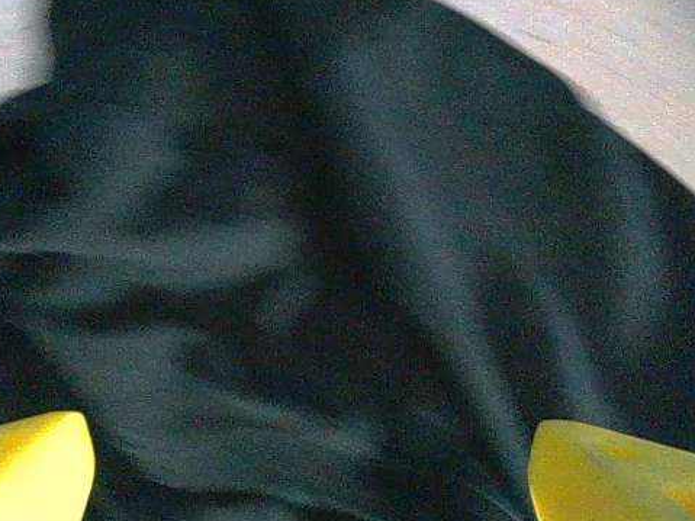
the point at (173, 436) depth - 18.5 cm
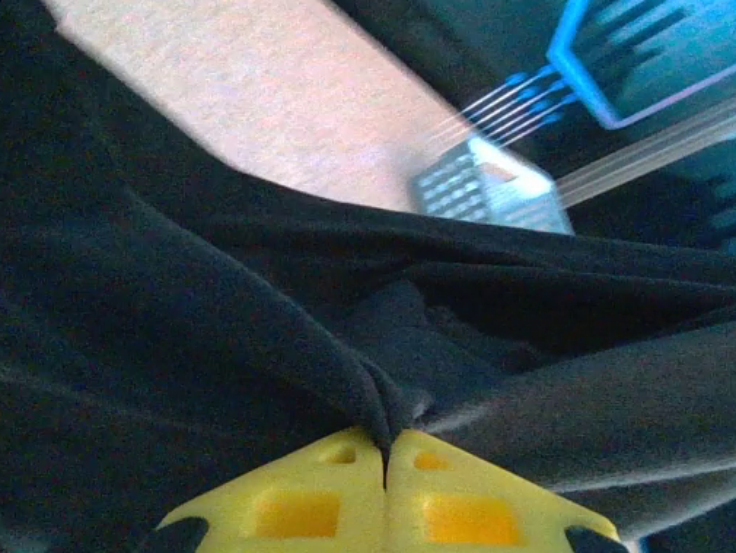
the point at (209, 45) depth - 42.9 cm
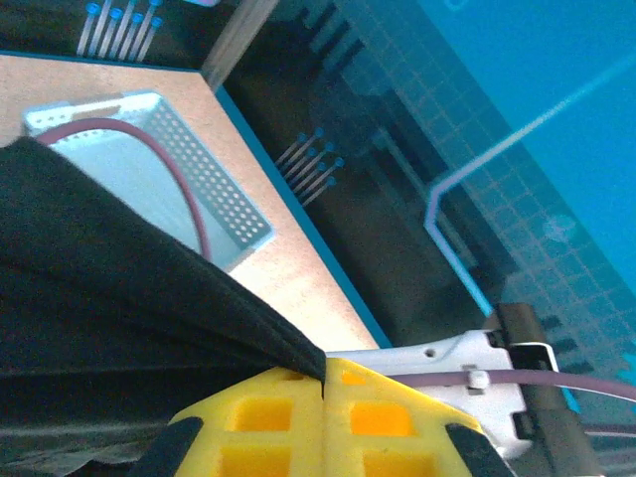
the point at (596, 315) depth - 58.7 cm
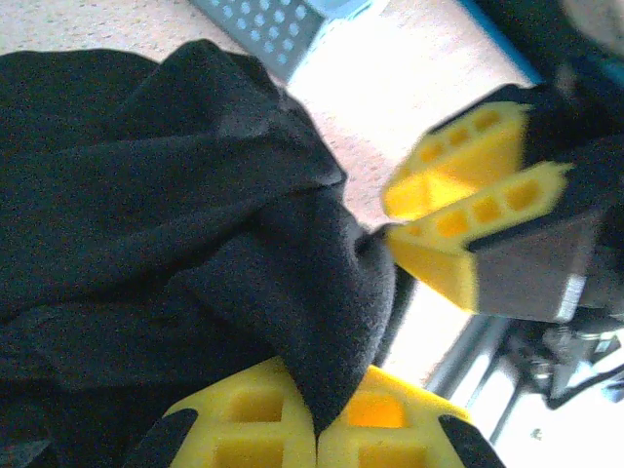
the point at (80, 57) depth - 22.6 cm
